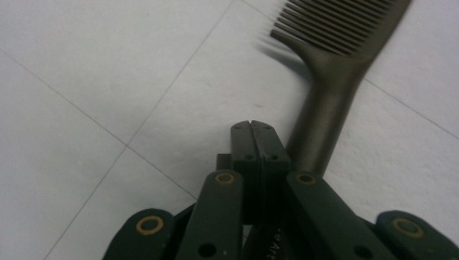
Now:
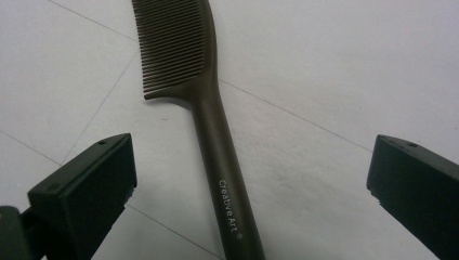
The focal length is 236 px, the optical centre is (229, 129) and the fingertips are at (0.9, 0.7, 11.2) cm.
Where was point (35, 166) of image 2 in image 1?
[97, 142]
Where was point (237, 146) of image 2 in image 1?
[349, 154]
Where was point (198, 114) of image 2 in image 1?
[315, 98]
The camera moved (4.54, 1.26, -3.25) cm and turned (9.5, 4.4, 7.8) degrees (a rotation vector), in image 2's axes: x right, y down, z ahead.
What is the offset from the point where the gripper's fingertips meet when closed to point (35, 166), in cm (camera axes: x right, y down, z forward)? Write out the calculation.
Match in image 1: (97, 142)
Lens distortion: small
With the camera's turn undone = (97, 142) rotated by (-9.5, -4.4, -7.8) degrees = (74, 204)
Disparity in x = 74 - 35 = 39 px
Pixels from centre = 74 - 229 = -155 px
Depth = (focal length * move right - pixels from centre * move ahead) / disparity = (236 * 4.54 - (-155) * (-3.25)) / 39 = (1071.44 - 503.75) / 39 = 567.69 / 39 = 14.6 cm
Right of the camera = (x - centre x) * depth / focal length = (35 - 229) * 14.6 / 236 = -12.0 cm
Down from the camera = (y - centre y) * depth / focal length = (166 - 129) * 14.6 / 236 = 2.3 cm
From the fingertips = (right, down, depth) - fingertips = (-12.0, 2.3, 14.6) - (0.9, 0.7, 11.2) = (-12.9, 1.6, 3.4) cm
If I closed now, would that point be between the fingertips? no
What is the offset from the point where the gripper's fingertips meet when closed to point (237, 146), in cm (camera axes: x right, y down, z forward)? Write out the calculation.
Match in image 1: (349, 154)
Lens distortion: small
With the camera's turn undone = (349, 154) rotated by (-9.5, -4.4, -7.8) degrees = (335, 177)
Disparity in x = 335 - 237 = 98 px
Pixels from centre = 335 - 229 = 106 px
Depth = (focal length * move right - pixels from centre * move ahead) / disparity = (236 * 4.54 - 106 * (-3.25)) / 98 = (1071.44 - (-344.5)) / 98 = 1415.94 / 98 = 14.4 cm
Right of the camera = (x - centre x) * depth / focal length = (237 - 229) * 14.4 / 236 = 0.5 cm
Down from the camera = (y - centre y) * depth / focal length = (146 - 129) * 14.4 / 236 = 1.0 cm
From the fingertips = (right, down, depth) - fingertips = (0.5, 1.0, 14.4) - (0.9, 0.7, 11.2) = (-0.4, 0.3, 3.2) cm
If I closed now, would that point be between the fingertips? no
